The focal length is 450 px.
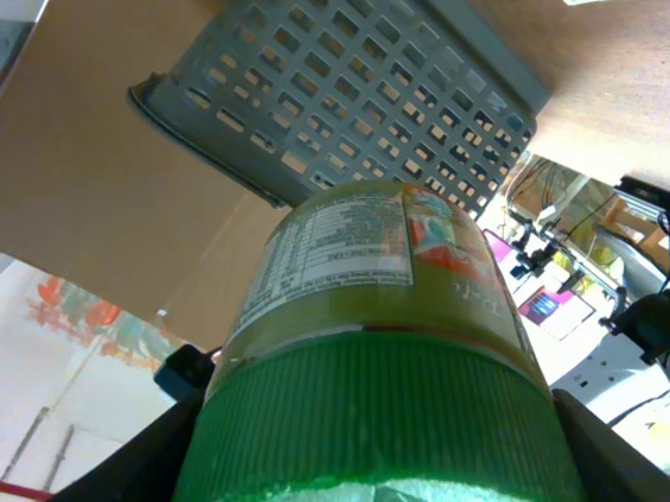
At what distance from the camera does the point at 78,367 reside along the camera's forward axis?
327.3 cm

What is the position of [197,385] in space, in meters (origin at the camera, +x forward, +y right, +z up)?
(0.403, -0.118, -0.117)

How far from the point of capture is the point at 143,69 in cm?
74.7

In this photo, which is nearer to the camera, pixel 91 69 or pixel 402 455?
pixel 402 455

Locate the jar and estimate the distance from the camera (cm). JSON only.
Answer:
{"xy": [378, 265], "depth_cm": 8.4}

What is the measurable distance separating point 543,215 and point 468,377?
2390 millimetres

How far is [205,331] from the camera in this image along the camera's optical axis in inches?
39.55

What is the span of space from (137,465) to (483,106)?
511mm

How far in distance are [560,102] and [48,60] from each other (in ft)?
2.42

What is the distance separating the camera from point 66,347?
321.3cm

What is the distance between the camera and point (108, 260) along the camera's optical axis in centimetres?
89.2

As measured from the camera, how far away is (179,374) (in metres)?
0.40

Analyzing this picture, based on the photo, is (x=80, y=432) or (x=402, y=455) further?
(x=80, y=432)

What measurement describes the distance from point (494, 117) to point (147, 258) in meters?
0.70

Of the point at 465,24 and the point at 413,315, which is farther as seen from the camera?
the point at 465,24

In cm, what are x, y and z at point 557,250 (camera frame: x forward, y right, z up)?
(216.3, 111.0, 0.3)

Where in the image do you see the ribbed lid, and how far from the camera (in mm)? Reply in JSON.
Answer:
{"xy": [378, 417], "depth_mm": 59}

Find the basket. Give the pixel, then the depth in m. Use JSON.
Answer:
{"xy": [349, 96], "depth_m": 0.464}

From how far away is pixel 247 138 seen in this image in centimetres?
44.8

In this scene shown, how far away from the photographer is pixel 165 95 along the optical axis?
43.2cm
